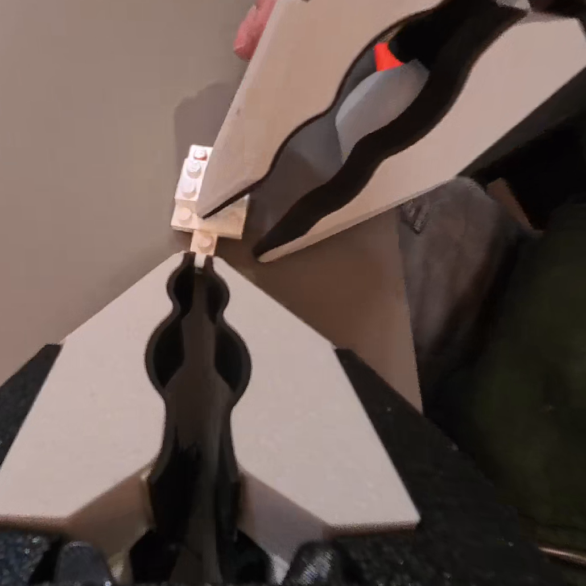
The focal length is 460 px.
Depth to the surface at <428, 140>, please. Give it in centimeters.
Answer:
14.1 cm.
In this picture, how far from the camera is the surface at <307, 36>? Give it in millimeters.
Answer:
114 mm.
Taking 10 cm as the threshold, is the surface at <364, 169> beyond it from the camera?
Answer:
Yes.
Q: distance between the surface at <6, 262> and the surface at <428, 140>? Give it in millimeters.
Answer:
126 mm.
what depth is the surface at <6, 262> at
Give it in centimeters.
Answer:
12.1 cm.
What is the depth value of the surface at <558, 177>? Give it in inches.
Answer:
15.7 in.
